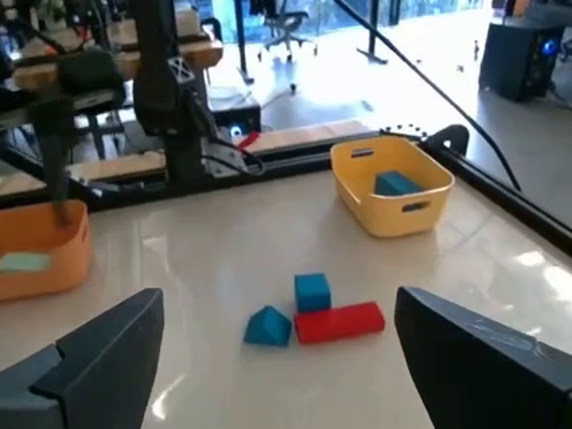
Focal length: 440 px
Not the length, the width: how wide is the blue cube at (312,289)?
about 3.1 cm
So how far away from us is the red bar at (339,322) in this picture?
about 38.0 cm
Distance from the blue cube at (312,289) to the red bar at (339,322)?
about 3.6 cm
